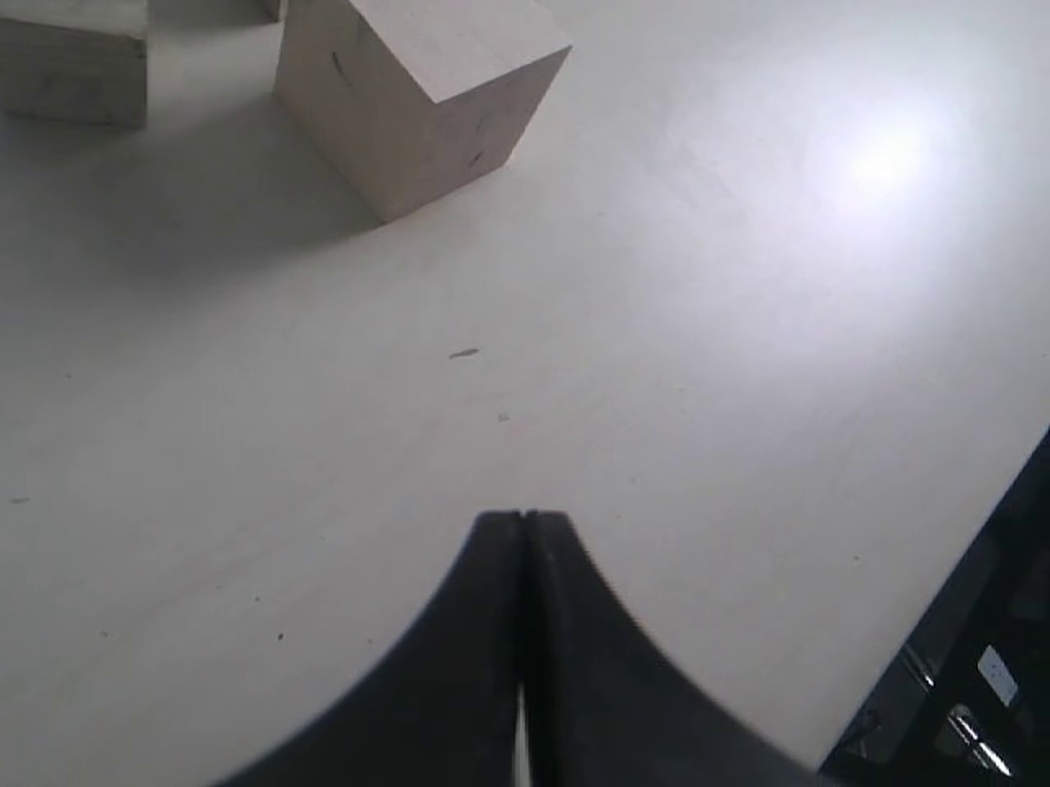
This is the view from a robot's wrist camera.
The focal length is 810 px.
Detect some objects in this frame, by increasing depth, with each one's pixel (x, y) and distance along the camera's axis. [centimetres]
wooden block: [414, 102], 29.7 cm
wooden block: [82, 61], 29.7 cm

